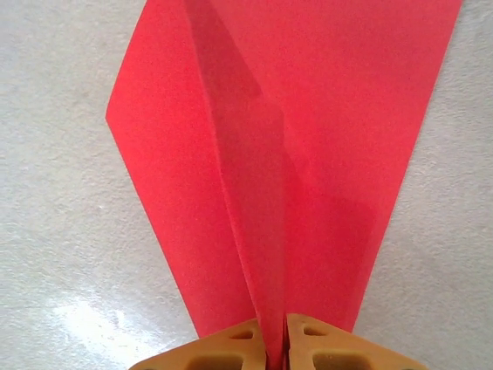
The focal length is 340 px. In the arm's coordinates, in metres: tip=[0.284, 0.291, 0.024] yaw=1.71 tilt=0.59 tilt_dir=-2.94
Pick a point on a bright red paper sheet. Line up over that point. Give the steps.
Bright red paper sheet: pixel (264, 119)
Going straight down, the gripper lands at: (281, 323)
Offset right in the image ≈ -0.005 m
Offset up in the image ≈ 0.061 m
Image right, in the arm's axes = (cos(yaw), sin(yaw)) = (cos(1.71), sin(1.71)) = (-0.139, 0.990)
Image up, in the arm's axes = (-sin(yaw), cos(yaw)) = (-0.990, -0.139)
Move = offset right × image right + offset up × image up = -0.005 × (-0.139, 0.990) + 0.061 × (-0.990, -0.139) = (-0.060, -0.013) m
Target = tip + move = (0.284, 0.291) + (-0.060, -0.013) = (0.224, 0.278) m
Distance to move = √((-0.060)² + (-0.013)²) = 0.061 m
Lined up before the move (within 0.02 m)? 0.061 ≥ 0.02, so no
